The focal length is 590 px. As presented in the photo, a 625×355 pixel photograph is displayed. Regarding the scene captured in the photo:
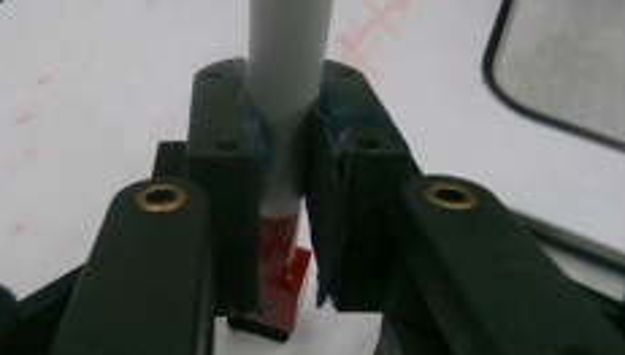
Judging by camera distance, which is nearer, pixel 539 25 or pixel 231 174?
pixel 231 174

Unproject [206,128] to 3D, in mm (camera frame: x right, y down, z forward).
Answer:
(-16, -7, 85)

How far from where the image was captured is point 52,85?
0.170 meters

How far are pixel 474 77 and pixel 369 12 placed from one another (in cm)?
4.3

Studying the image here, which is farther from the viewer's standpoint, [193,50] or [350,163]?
[193,50]

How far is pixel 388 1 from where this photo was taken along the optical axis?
210mm

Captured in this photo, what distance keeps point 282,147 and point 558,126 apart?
116 millimetres

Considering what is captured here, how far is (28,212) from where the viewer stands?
5.65 inches

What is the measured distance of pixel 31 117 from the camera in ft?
0.529

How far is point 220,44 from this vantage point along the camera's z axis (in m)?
0.188

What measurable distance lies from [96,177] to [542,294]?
12.2 centimetres

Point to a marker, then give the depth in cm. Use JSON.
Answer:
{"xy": [293, 14], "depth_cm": 8.3}

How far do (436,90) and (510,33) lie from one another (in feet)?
0.152

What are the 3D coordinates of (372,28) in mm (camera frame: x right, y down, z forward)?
(20, -50, 200)

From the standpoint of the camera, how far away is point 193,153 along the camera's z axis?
0.079m

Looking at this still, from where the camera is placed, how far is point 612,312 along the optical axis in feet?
0.225

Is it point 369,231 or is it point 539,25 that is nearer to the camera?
point 369,231

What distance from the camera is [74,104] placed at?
0.166 metres
